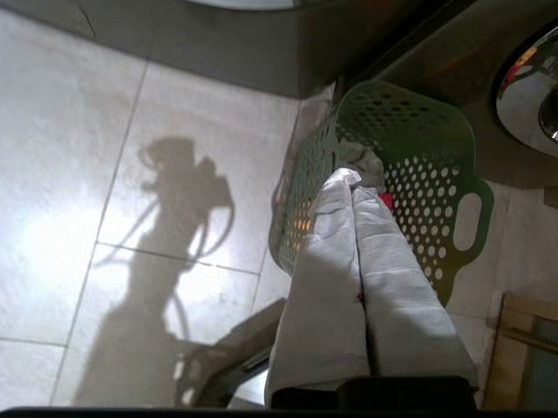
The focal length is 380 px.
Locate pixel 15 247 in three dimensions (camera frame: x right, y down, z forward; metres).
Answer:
(-0.533, 0.079, 0.811)

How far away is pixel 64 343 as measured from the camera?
0.801m

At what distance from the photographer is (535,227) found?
44.60 inches

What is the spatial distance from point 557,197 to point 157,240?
3.805 ft

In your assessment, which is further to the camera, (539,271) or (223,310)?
(539,271)

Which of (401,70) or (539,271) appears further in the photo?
(539,271)

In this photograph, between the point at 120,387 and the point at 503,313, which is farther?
the point at 503,313

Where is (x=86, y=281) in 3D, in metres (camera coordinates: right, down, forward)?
(-0.406, 0.152, 0.831)

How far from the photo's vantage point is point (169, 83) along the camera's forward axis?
0.923 meters

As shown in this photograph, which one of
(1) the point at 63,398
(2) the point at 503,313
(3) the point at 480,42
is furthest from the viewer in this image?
(2) the point at 503,313

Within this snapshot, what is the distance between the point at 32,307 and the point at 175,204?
34.6 cm

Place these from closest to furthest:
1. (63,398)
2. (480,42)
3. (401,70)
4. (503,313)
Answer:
(480,42)
(401,70)
(63,398)
(503,313)

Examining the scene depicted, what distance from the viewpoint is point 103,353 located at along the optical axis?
814 mm

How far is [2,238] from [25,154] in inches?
6.99

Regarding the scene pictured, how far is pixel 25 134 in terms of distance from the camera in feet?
2.762

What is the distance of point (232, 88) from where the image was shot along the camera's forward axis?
95.5cm

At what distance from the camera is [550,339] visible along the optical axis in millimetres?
911

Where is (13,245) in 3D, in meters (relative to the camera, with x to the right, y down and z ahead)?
(-0.536, 0.074, 0.811)

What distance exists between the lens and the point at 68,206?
0.842 m

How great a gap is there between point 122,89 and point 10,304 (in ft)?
1.667

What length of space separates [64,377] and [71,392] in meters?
0.033

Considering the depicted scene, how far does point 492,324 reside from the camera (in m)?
1.060

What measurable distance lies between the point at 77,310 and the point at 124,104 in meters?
0.462
